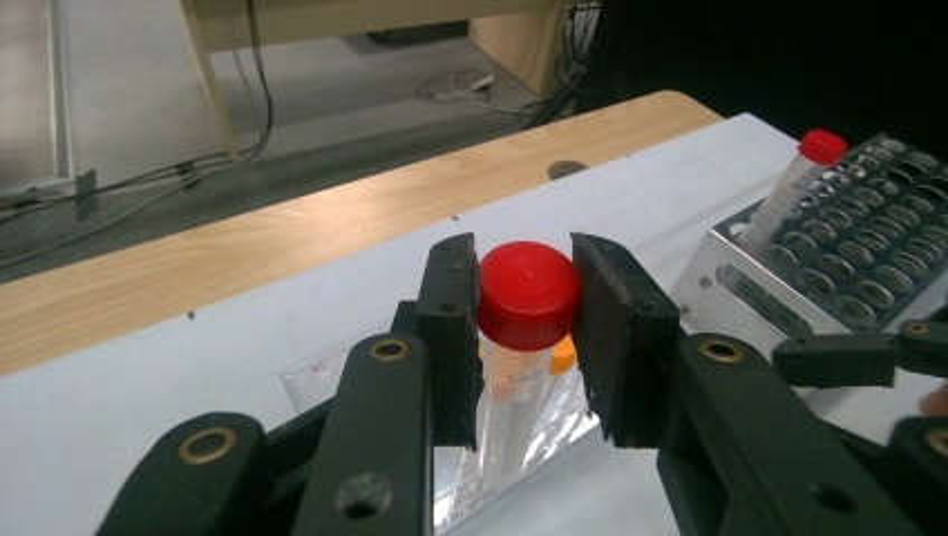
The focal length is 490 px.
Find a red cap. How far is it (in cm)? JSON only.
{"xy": [528, 273], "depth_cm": 9.8}
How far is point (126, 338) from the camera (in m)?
0.295
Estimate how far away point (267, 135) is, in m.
1.513
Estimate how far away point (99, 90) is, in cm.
174.3
